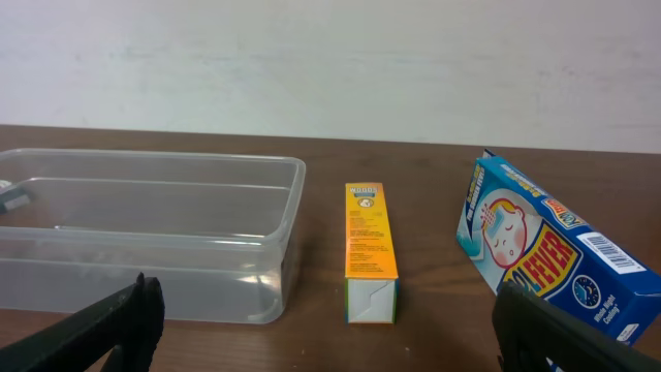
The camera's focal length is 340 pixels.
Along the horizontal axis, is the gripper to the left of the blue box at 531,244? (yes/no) yes
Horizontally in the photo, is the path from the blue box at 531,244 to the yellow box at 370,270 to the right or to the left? left
